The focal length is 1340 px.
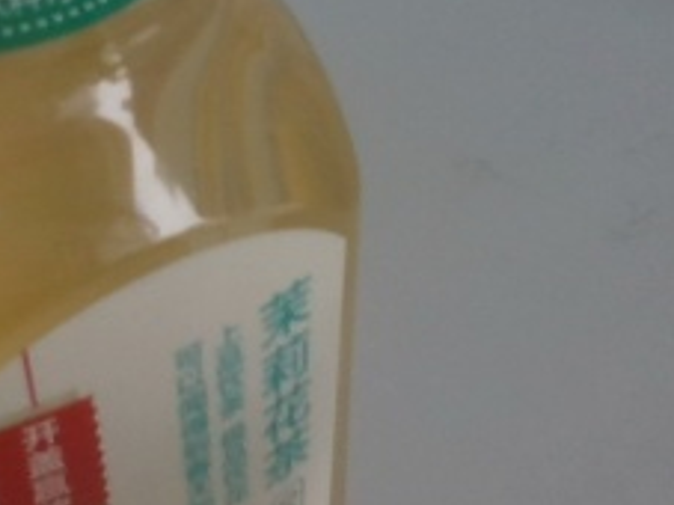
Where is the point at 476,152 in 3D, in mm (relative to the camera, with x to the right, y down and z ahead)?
(35, -25, 336)

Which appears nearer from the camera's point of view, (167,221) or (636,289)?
(167,221)

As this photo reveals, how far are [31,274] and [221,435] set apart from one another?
2.8cm

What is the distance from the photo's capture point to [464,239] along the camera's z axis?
314mm

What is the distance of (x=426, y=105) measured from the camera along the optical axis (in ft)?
1.15

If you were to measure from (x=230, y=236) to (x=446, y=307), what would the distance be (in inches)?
4.90

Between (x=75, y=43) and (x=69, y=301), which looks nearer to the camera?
(x=69, y=301)

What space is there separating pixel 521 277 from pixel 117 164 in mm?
165

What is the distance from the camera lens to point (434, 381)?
28.3cm

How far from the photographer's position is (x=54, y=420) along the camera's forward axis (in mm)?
124

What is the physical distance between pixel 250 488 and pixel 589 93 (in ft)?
0.74

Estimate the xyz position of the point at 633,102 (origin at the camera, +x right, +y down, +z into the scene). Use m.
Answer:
(0.078, -0.039, 0.351)

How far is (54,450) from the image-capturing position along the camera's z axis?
5.00 inches

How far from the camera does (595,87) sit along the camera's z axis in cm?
35.5

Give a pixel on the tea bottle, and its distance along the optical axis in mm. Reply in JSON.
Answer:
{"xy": [22, 253], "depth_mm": 131}

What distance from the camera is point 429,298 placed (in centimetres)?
30.0

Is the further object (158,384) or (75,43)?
(75,43)

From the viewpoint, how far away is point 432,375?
11.21 inches
